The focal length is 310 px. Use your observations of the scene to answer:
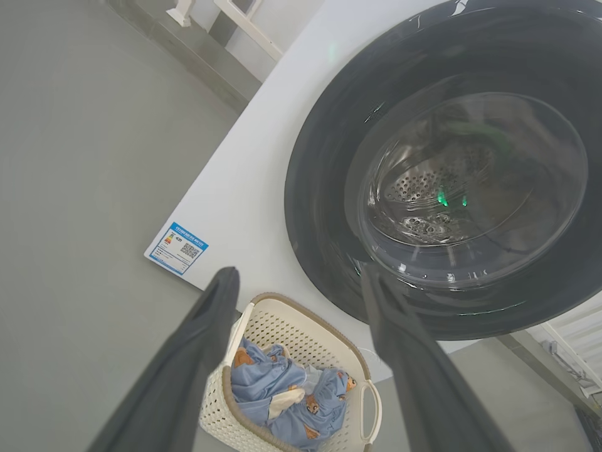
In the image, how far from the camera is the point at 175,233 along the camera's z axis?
49.5 cm

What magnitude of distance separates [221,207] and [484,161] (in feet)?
1.216

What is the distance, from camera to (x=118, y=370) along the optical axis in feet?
1.448

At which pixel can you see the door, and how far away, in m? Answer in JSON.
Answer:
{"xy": [322, 207], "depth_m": 0.408}

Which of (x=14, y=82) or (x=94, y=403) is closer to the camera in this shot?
(x=94, y=403)

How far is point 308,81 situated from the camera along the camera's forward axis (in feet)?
1.116

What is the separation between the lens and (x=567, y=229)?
40.8cm

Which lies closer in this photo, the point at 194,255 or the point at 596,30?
the point at 596,30

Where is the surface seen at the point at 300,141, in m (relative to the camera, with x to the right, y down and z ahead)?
(0.000, -0.097, 0.355)

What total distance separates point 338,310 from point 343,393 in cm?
13.4

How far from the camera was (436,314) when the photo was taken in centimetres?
48.7

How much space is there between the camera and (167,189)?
0.680 meters

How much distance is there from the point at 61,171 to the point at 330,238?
19.45 inches

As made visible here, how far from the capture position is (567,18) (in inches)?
10.63

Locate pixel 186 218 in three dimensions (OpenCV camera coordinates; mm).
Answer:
(-173, -12, 474)

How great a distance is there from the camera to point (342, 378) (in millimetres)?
535

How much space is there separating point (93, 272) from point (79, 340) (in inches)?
4.19
